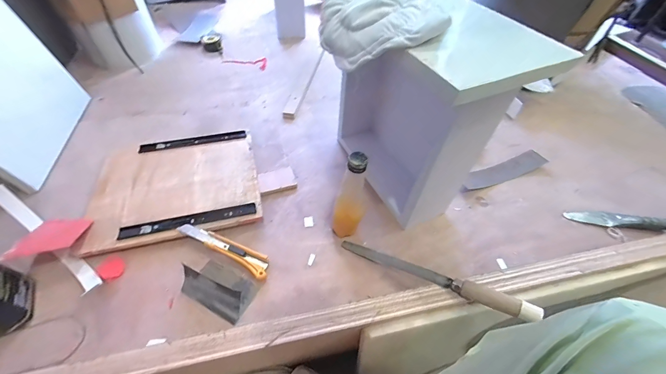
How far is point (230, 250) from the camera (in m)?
0.497
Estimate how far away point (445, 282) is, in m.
0.463
